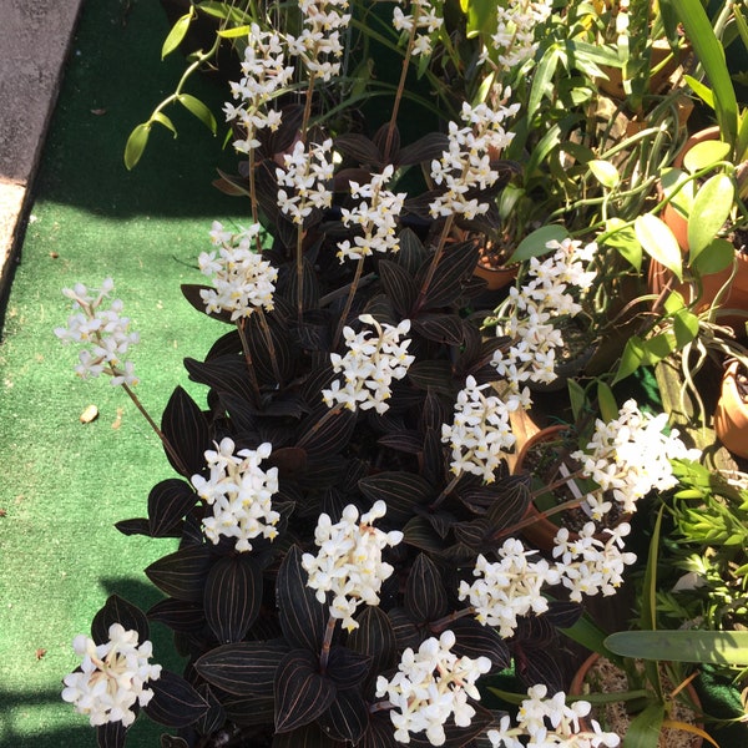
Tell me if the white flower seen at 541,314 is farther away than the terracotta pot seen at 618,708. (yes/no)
no
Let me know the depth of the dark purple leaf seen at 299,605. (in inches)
30.1
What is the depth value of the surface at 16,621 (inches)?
42.1
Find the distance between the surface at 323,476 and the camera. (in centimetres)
88.1
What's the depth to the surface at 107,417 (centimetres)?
120.9
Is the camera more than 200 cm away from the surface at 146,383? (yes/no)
no
